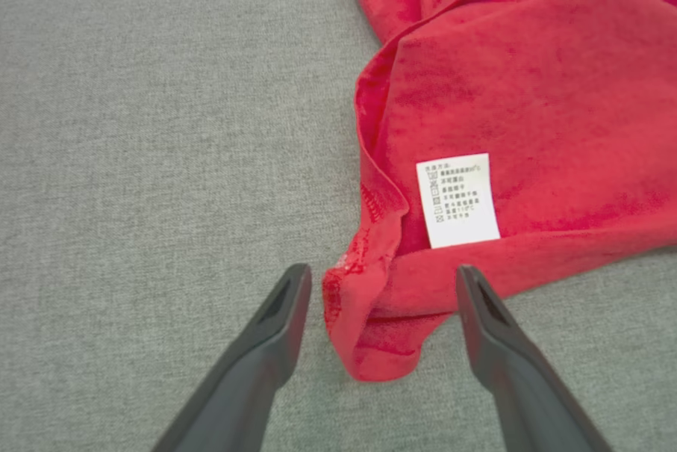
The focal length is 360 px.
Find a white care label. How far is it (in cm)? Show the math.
Location: (457, 199)
Edge pixels: (451, 158), (464, 244)
Size in the image = √((464 - 451)² + (244 - 158)²) = 87 px
Physical size ≈ 3.2 cm
Distance = focal length × physical size / size in the image = 360 × 3.2 / 87 = 13.2 cm
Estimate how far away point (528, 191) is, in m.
0.14
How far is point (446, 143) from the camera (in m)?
0.14
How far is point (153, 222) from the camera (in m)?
0.15
